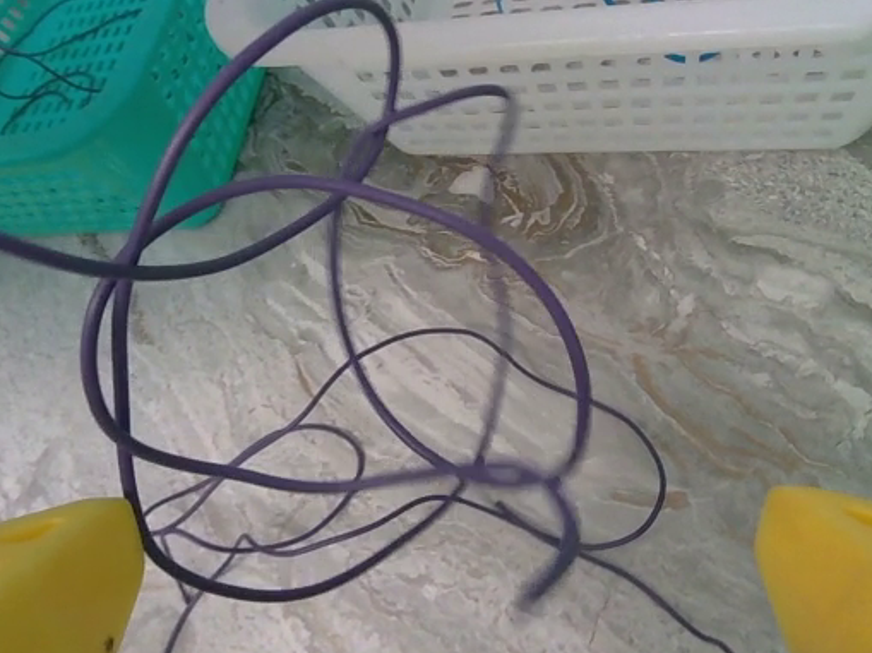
The lateral correction needed for the white basket @ (576,31) is to the right.
Ignoring sideways offset, the white basket @ (576,31) is ahead of the fingertips along the approach axis by 12.0 cm.
Projected onto the approach axis, the distance from the fingertips to the teal basket @ (62,194) comes to 19.8 cm.
The lateral offset of the teal basket @ (62,194) from the gripper fingertips is 15.9 cm left.
To point right at the white basket @ (576,31), the image-frame shift for the gripper is up.
